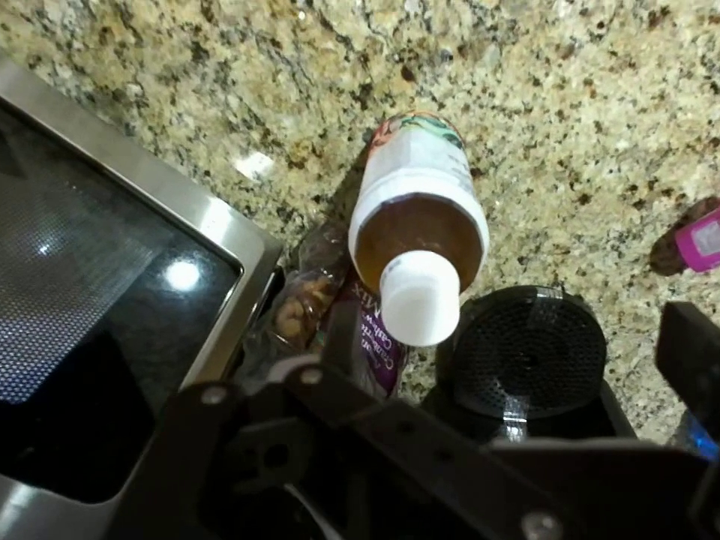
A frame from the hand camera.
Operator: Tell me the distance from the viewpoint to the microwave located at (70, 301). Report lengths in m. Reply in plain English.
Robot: Seen from the camera, the microwave located at (70, 301) lies at a depth of 0.259 m.
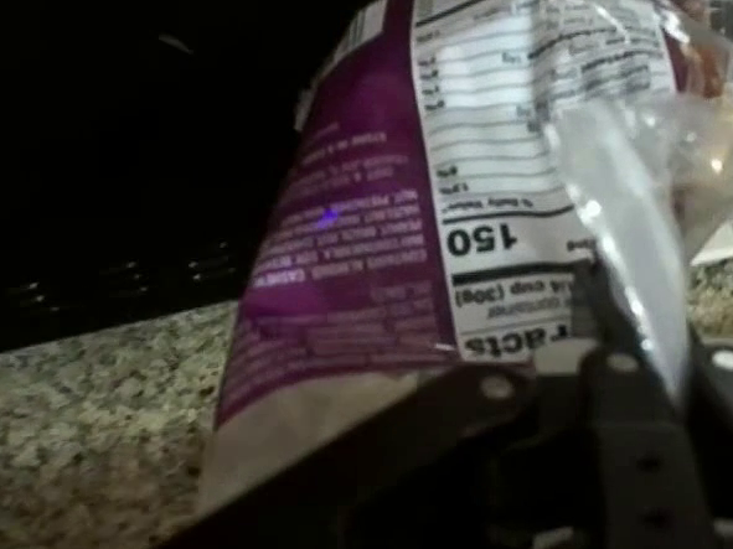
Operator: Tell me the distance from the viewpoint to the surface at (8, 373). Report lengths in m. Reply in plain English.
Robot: Seen from the camera, the surface at (8, 373) lies at a depth of 0.509 m.
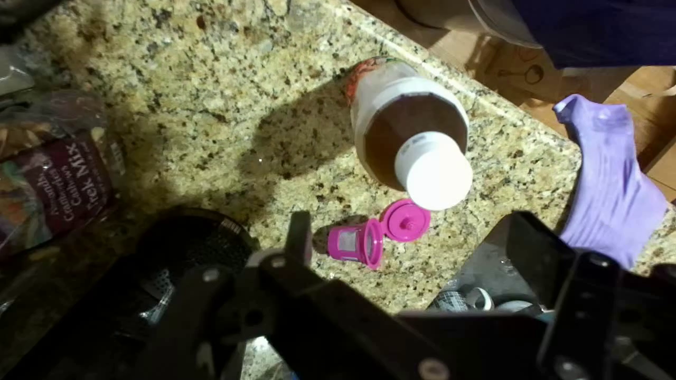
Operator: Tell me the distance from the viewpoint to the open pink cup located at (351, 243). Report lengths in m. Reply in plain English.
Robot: Seen from the camera, the open pink cup located at (351, 243) lies at a depth of 0.381 m.
